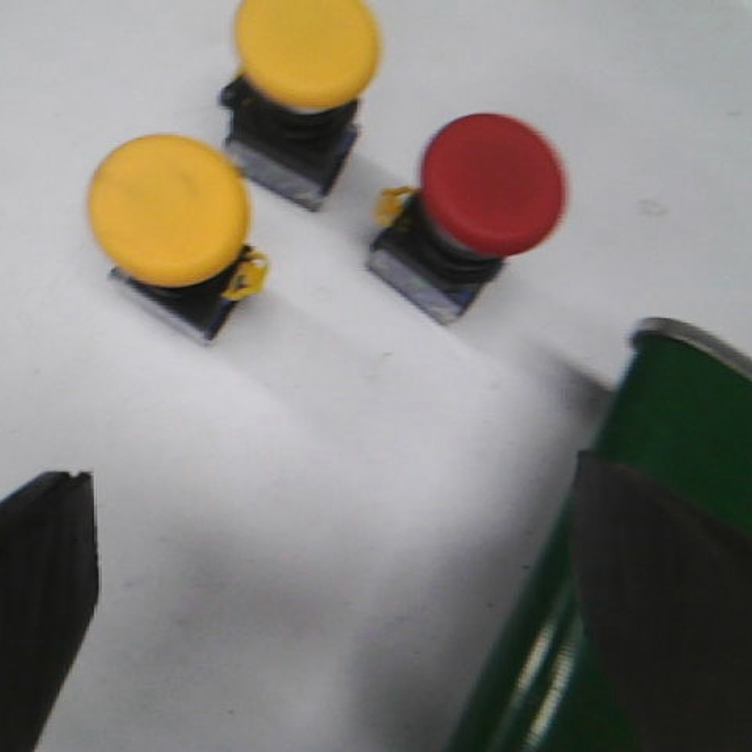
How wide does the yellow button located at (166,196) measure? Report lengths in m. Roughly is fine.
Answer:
0.04
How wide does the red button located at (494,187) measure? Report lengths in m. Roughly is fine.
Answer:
0.04
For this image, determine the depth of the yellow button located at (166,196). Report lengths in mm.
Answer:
184
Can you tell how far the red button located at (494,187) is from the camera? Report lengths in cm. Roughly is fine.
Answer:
20
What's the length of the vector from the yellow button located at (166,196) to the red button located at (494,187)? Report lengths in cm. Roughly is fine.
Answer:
8
